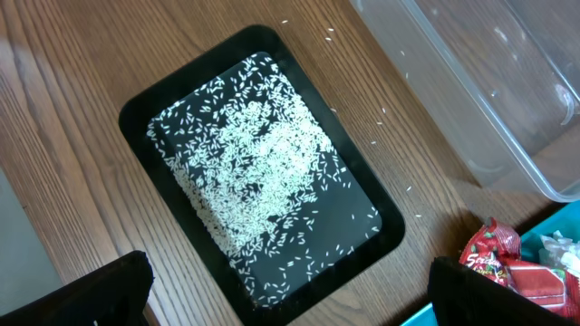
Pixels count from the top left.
How far forward until the jaws are level with the rice-strewn black tray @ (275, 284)? I need it in cm.
Answer: Estimated 15.6 centimeters.
Left/right offset of the rice-strewn black tray with respect to the end effector? I need it in cm.
Answer: 1.7 centimeters left, more or less.
Does the robot need to move its hand up or down, as its camera sees things, to point at the rice-strewn black tray?
Answer: Direction: down.
